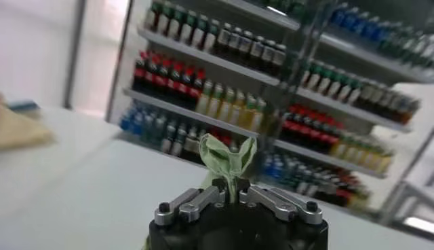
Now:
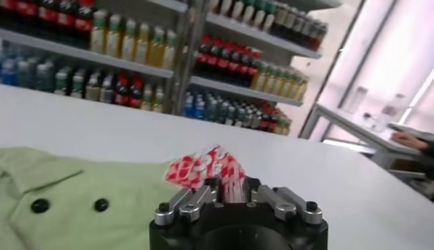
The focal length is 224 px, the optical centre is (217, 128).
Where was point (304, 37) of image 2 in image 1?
[391, 112]
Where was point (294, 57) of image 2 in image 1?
[377, 129]
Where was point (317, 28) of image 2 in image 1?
[408, 103]
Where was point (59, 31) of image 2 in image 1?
[176, 96]
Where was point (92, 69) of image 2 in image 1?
[191, 125]
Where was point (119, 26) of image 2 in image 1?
[221, 94]
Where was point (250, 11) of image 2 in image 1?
[336, 87]
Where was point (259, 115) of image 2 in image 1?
[335, 183]
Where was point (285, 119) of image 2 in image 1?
[363, 190]
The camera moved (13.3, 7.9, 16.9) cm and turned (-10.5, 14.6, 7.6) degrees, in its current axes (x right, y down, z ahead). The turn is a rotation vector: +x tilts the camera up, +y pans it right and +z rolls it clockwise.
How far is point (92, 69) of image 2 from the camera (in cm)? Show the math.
In image 1: (191, 125)
Lens distortion: small
Corrected for the turn = (191, 125) rotated by (10.5, -14.6, -7.6) degrees = (126, 90)
Shift in x = 126 − 92 = 34 px
Pixels from centre = 126 − 217 = -91 px
Depth = (focal length × move right − pixels from centre × move ahead) / shift = (224 × 13.3 − (-91) × 16.9) / 34 = (2979.2 − (-1537.9)) / 34 = 4517.1 / 34 = 132.9 cm
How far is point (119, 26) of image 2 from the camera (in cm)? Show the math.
In image 1: (221, 94)
Lens distortion: small
Corrected for the turn = (221, 94) rotated by (10.5, -14.6, -7.6) degrees = (154, 52)
Shift in x = 154 − 119 = 35 px
Pixels from centre = 154 − 217 = -63 px
Depth = (focal length × move right − pixels from centre × move ahead) / shift = (224 × 13.3 − (-63) × 16.9) / 35 = (2979.2 − (-1064.7)) / 35 = 4043.9 / 35 = 115.5 cm
